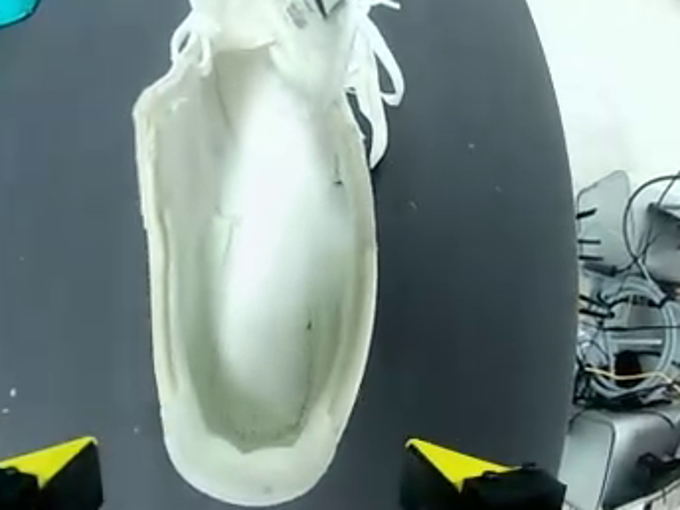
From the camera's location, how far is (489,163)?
24.7 cm

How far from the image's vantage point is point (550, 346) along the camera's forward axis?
232 mm

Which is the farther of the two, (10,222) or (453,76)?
(453,76)

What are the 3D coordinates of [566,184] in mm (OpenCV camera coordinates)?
(158, -51, 255)

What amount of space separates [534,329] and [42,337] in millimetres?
294

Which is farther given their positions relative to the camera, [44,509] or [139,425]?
[139,425]

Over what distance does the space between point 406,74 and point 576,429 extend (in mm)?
918

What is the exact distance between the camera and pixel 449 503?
0.257 ft

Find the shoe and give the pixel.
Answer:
[259, 232]

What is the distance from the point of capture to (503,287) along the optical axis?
0.23 meters

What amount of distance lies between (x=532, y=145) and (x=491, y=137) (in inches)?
1.33

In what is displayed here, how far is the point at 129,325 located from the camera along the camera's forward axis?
0.20 m

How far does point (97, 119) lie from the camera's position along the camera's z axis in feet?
0.73

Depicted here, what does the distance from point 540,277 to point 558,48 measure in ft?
4.72

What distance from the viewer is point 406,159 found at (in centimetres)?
23.9

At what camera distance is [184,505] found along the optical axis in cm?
18.8

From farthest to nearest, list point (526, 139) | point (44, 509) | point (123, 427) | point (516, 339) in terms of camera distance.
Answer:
point (526, 139) → point (516, 339) → point (123, 427) → point (44, 509)

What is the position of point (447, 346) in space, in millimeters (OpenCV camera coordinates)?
(61, 49, 223)
